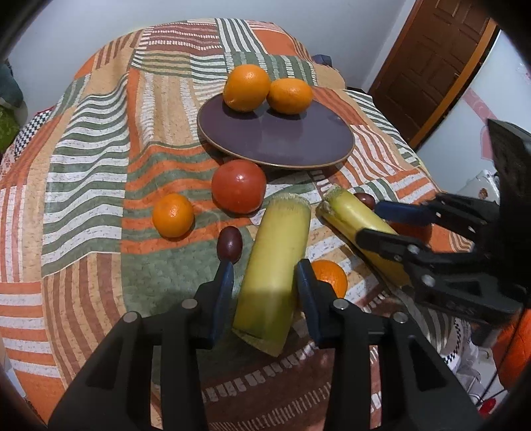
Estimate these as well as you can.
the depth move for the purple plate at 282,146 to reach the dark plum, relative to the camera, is closer
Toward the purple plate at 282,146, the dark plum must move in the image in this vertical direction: up.
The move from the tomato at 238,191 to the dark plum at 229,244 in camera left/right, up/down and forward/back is 0cm to the left, 4cm down and 1cm back.
